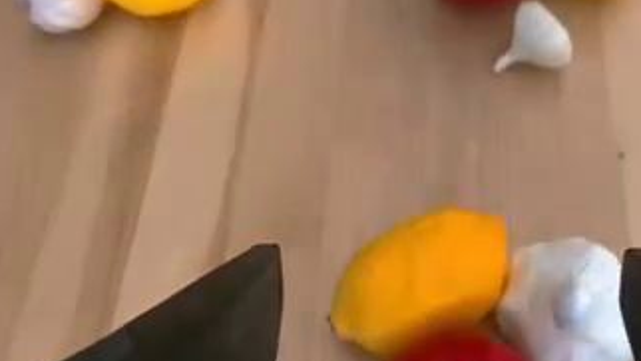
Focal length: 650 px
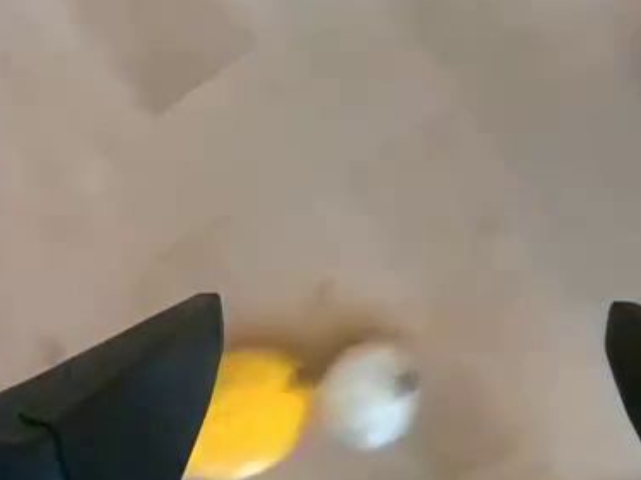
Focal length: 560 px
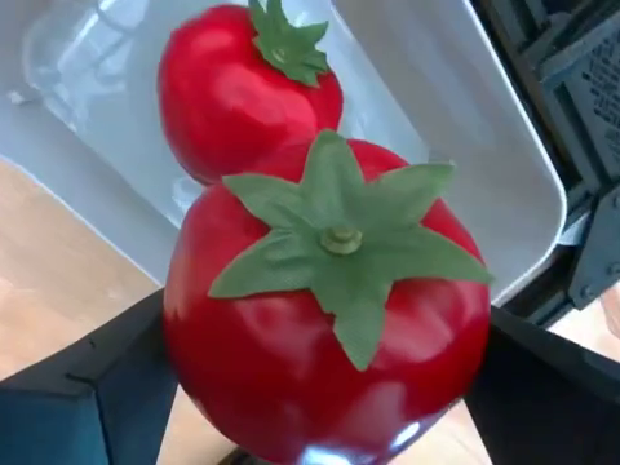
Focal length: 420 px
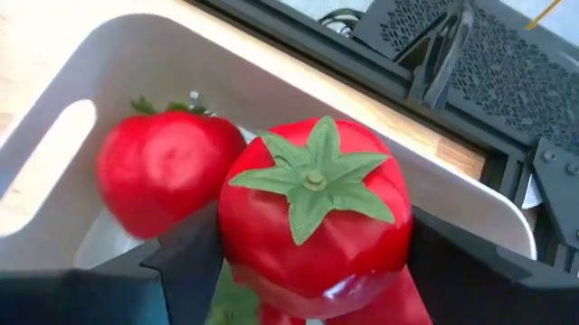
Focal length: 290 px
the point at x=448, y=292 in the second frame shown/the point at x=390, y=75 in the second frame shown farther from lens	point at x=448, y=292 in the second frame shown
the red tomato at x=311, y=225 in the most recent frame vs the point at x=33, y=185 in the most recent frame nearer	red tomato at x=311, y=225 in the most recent frame
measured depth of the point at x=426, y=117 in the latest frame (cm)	20.6
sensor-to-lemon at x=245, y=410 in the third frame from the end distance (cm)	21.0
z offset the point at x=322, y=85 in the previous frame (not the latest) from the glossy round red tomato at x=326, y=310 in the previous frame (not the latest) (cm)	8.3
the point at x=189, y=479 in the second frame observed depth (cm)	29.7
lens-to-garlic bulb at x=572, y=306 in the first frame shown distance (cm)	22.1
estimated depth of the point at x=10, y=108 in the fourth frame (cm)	16.4
